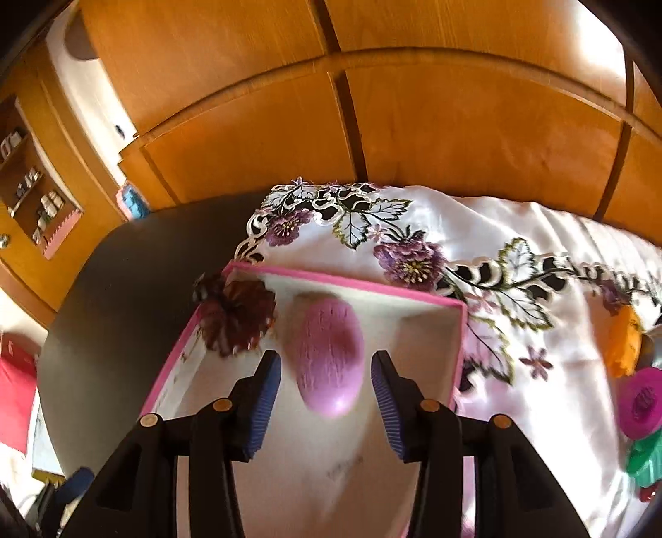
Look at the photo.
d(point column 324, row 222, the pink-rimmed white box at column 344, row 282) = 4.2 inches
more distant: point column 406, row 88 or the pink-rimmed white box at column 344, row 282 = Point column 406, row 88
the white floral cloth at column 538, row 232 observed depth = 7.1 inches
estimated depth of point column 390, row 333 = 6.4 inches
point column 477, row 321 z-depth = 5.9 inches
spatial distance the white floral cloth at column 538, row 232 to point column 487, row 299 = 4.4 inches
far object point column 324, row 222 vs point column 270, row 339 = Point column 324, row 222
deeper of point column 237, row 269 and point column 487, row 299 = Point column 237, row 269
